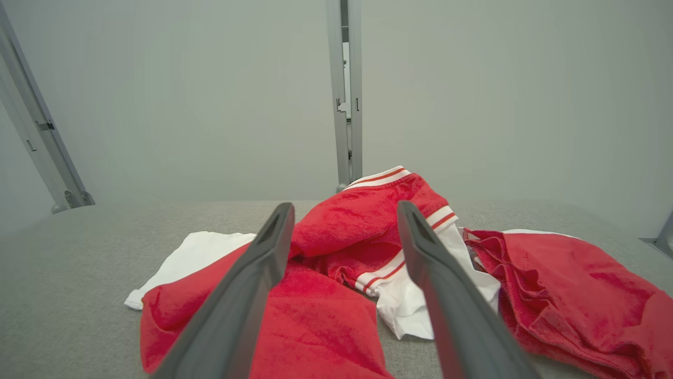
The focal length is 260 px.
[request] Identify whichever of the point at (x=328, y=105) and the garment seen at (x=342, y=253) lies farther from the camera.
Options: the point at (x=328, y=105) | the garment seen at (x=342, y=253)
[reply] the point at (x=328, y=105)
[request] What depth would a depth sensor at the camera report for the point at (x=59, y=320)?
Options: 251 millimetres | 178 millimetres
[reply] 251 millimetres
[request] Is the point at (x=174, y=45) less than 300 millimetres from the camera?
Options: Yes | No
[reply] No
[request] Estimate how far from the lens the point at (x=79, y=121) is.
Options: 250 millimetres | 455 millimetres | 829 millimetres
[reply] 829 millimetres
[request] Depth to the point at (x=588, y=310), please.
Options: 192 millimetres | 111 millimetres
[reply] 192 millimetres
[request] Which object lies further away from the lens, the point at (x=207, y=87) or the point at (x=379, y=336)?
Options: the point at (x=207, y=87) | the point at (x=379, y=336)
[reply] the point at (x=207, y=87)
